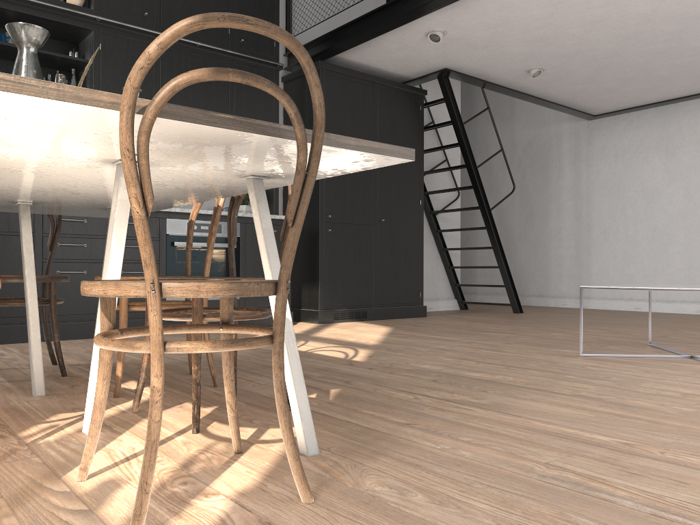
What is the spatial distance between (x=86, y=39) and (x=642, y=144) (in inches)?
245

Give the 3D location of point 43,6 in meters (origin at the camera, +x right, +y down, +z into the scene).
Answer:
(-2.12, -1.81, 4.19)

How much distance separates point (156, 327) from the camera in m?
1.09

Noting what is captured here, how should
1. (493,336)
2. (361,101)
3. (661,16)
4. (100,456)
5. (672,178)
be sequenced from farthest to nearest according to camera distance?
(672,178) > (361,101) > (661,16) > (493,336) > (100,456)

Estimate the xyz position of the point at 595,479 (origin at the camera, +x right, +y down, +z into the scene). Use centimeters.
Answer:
(56, 48, 138)

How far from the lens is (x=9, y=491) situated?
1.29m

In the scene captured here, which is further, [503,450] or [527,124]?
[527,124]

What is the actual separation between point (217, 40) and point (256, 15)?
483 mm

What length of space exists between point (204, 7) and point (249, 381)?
11.9 feet

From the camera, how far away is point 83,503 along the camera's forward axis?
1226 mm

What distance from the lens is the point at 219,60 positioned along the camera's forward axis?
5068 millimetres

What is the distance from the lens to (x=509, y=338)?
14.2 ft

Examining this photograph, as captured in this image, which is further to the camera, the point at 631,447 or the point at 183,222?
the point at 183,222

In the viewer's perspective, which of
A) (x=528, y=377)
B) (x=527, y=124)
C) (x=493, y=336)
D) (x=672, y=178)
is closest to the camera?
(x=528, y=377)

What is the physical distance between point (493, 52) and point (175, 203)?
4.00m

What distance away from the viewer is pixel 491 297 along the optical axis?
29.7 feet

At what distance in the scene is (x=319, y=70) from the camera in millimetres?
5486

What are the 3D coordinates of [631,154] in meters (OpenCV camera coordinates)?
(3.47, -1.40, 7.48)

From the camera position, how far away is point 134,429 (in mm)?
1799

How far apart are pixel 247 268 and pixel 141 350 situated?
12.8ft

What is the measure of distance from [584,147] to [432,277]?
277cm

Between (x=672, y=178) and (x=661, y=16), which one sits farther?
(x=672, y=178)

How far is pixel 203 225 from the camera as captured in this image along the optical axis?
187 inches
